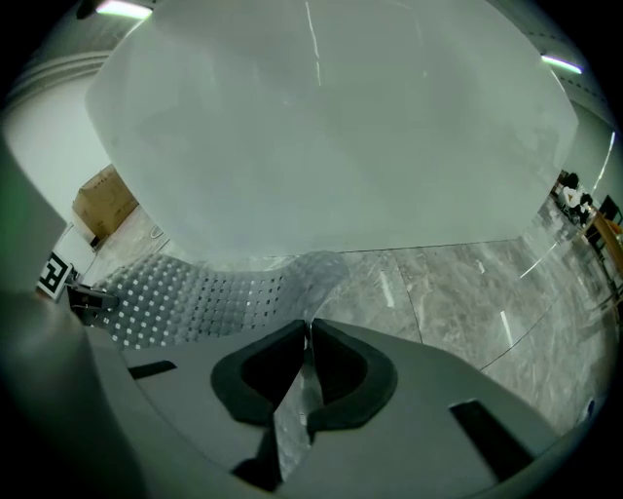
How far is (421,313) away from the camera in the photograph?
24.9 centimetres

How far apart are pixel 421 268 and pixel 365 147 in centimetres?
31.3

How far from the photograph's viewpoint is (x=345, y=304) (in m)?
0.288

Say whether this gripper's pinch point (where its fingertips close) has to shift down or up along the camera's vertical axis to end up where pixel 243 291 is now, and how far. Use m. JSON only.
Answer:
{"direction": "down", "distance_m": 0.050}

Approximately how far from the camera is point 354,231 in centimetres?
32.1

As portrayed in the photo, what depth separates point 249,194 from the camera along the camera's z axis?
25.3 centimetres

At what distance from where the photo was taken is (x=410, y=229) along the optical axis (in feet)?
0.999

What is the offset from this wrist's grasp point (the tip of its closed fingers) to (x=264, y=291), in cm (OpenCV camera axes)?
(-9.1, 4.7, 19.4)

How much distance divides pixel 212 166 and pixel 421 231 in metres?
0.458

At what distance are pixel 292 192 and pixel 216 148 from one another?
0.144 m

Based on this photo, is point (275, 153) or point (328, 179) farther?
point (328, 179)

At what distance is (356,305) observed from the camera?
0.283m

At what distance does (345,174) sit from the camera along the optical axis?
0.708ft

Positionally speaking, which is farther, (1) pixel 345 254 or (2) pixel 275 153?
(1) pixel 345 254

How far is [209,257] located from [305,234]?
31.7cm

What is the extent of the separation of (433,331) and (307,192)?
37.4 cm

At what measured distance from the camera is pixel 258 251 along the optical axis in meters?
0.381

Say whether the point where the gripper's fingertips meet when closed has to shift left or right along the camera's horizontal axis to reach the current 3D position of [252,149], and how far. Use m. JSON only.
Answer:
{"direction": "left", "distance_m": 0.077}

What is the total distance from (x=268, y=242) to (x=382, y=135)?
31.4 cm

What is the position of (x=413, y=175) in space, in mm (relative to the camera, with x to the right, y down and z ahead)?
(173, -117, 202)

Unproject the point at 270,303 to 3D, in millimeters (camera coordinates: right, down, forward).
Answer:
(-81, 119, 282)

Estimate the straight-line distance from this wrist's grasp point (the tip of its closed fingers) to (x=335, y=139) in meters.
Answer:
0.211

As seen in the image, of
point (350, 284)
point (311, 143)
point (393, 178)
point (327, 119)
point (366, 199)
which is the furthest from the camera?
point (350, 284)

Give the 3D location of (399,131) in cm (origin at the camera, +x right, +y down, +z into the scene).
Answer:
(12.3, -15.7, 15.2)

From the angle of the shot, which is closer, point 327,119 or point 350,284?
point 327,119

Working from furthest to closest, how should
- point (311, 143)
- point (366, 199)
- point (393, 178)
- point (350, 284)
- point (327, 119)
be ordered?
point (350, 284) → point (366, 199) → point (393, 178) → point (311, 143) → point (327, 119)

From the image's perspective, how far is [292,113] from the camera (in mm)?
146
